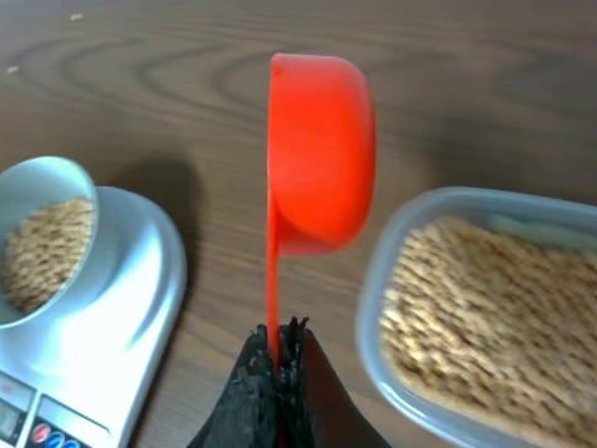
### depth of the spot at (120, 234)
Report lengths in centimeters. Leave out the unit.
28.4

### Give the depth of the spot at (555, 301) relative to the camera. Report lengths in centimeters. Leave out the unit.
21.1

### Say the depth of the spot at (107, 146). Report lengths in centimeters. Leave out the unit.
37.9

